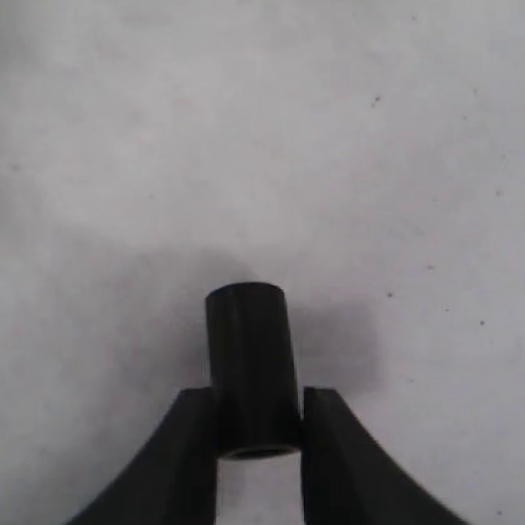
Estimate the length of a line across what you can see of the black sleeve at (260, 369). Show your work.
Actual span ≈ 1.6 cm
Edges: (210, 374), (294, 366)
Span in the image = √((294 − 210)² + (374 − 366)²) = 84 px
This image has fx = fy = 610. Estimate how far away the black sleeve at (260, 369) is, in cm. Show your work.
Distance from the camera = focal length × actual span / span in the image = 610 × 1.6 / 84 = 11.6 cm
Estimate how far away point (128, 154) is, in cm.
14.1
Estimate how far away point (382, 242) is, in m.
0.160
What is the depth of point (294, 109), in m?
0.155
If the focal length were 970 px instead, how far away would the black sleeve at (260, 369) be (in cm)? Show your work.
Distance from the camera = focal length × actual span / span in the image = 970 × 1.6 / 84 = 18.5 cm
